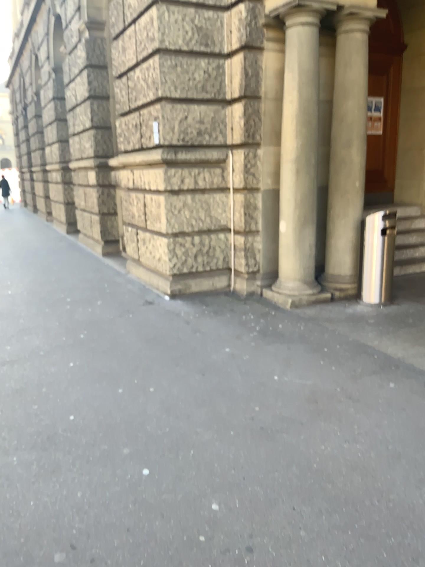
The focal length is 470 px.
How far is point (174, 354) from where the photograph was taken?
4.08 m

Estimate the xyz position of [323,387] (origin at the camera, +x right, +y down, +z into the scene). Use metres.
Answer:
(0.80, 0.79, 3.42)

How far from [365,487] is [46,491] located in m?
1.58

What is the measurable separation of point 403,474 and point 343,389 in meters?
0.96

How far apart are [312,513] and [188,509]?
57cm

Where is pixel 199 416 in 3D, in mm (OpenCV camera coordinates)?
(-79, 895, 3053)

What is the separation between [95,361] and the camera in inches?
156

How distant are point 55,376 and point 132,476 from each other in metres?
1.48

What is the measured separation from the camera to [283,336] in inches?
175

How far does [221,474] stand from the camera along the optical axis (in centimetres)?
247

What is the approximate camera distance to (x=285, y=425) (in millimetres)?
2932

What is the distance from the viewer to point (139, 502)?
226 cm

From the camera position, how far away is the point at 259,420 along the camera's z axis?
9.80ft

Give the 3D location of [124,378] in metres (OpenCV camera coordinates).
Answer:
(-0.67, 0.77, 3.62)

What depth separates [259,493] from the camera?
7.59 feet

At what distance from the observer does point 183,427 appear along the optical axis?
9.59ft

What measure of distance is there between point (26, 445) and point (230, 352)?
6.12ft
